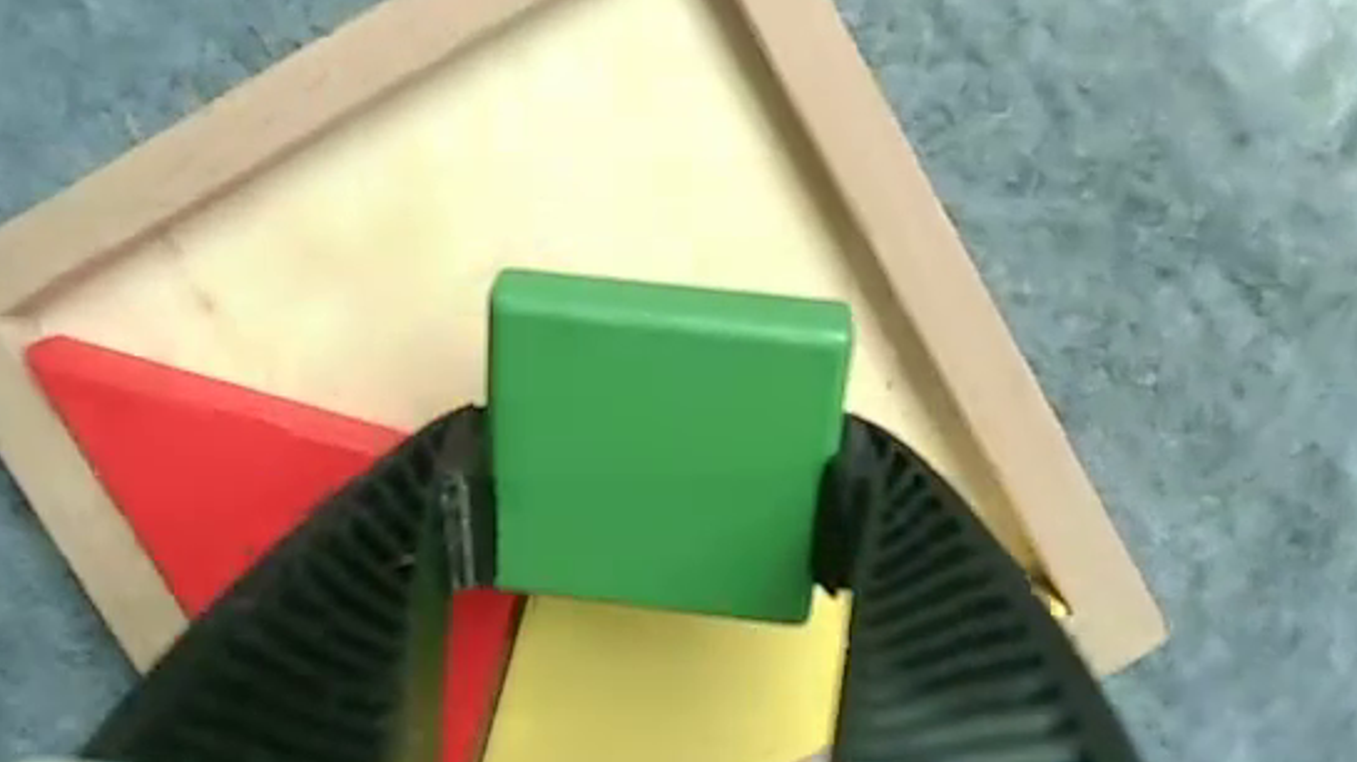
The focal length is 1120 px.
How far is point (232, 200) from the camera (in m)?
0.147
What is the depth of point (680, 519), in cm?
11.5
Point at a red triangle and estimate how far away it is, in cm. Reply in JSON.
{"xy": [187, 451], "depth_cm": 14.4}
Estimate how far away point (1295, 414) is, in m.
0.152
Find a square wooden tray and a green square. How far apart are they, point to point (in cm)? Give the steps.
Square wooden tray: at (885, 212), depth ~ 14.1 cm
Green square: at (666, 437), depth ~ 11.3 cm
Gap in the image plane ~ 3.6 cm
Depth gap = 14.1 - 11.3 = 2.8 cm
Straight-line distance = sqrt(gap in the image plane**2 + depth gap**2) = sqrt(3.6**2 + 2.8**2) = 4.6 cm
